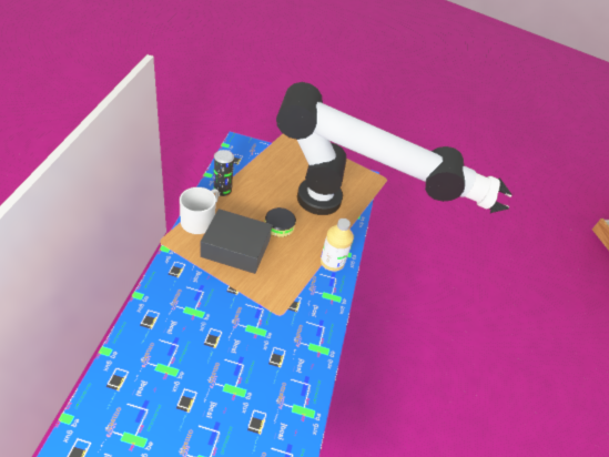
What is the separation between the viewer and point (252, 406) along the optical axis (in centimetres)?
106.2

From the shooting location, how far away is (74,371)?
1.623 m

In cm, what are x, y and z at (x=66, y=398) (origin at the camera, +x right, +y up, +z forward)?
(-75.5, -53.8, 161.6)

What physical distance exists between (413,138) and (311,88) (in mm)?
1676

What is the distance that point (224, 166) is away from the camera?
1.367 m

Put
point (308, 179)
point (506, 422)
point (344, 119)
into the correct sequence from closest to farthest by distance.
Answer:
point (344, 119)
point (308, 179)
point (506, 422)

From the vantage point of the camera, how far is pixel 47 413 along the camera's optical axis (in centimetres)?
151.4

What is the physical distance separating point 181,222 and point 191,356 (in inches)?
15.25

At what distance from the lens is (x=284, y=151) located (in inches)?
64.18

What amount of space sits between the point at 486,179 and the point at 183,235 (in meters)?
0.816

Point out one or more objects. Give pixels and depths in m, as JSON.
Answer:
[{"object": "box", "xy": [235, 241], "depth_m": 1.269}, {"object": "mug", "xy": [198, 203], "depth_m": 1.387}, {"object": "bottle", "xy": [337, 245], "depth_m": 1.258}, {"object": "can", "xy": [223, 172], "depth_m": 1.382}]

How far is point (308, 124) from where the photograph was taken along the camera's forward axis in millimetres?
1251

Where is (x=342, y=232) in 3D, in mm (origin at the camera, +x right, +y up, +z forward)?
(93, -8, 1247)

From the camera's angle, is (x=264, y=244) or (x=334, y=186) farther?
(x=334, y=186)

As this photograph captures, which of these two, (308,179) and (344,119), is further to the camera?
(308,179)

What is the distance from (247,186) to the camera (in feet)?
4.908

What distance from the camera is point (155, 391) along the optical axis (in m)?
1.053

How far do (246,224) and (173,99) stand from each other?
1697 mm
